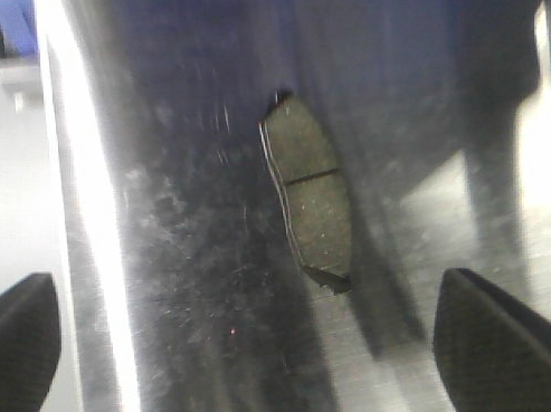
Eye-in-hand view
[INFO] the spot at pixel column 521, row 13 camera range: 13.2 inches
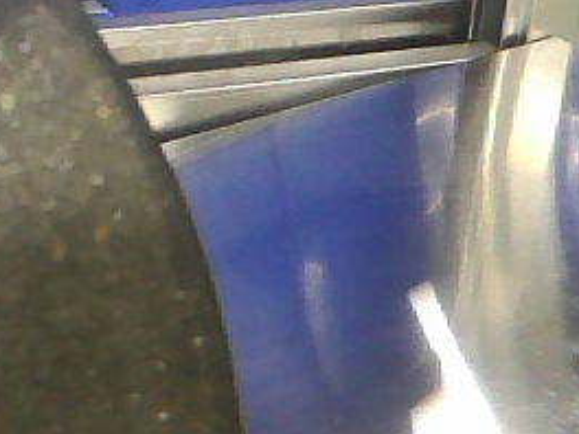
[INFO] the spot at pixel column 150, row 176 camera range: 4.4 inches
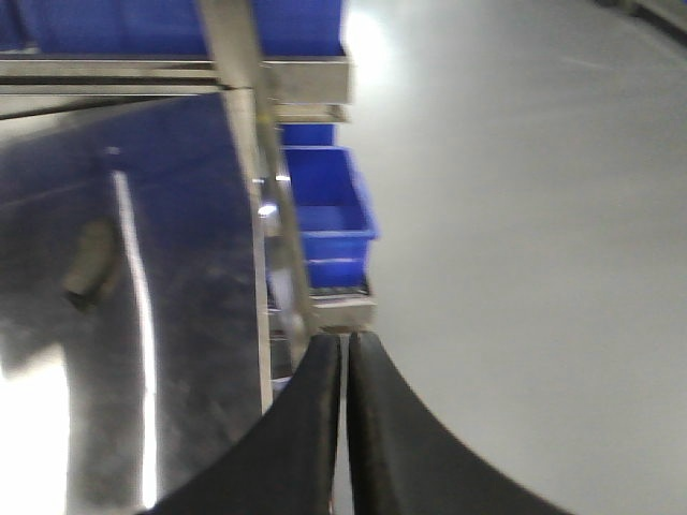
[INFO] the spot at pixel column 205, row 302 camera range: 17.8 inches
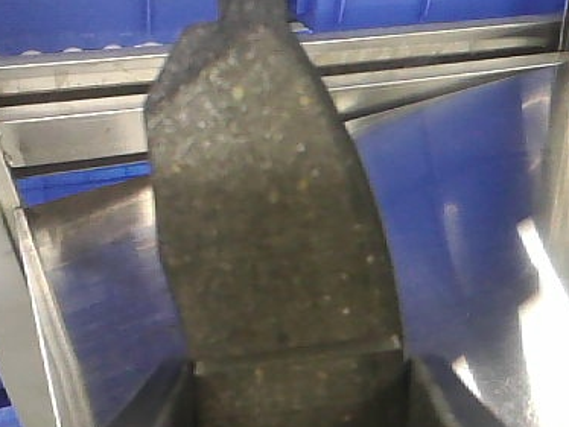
[INFO] the spot at pixel column 123, row 414 camera range: 3.8 inches
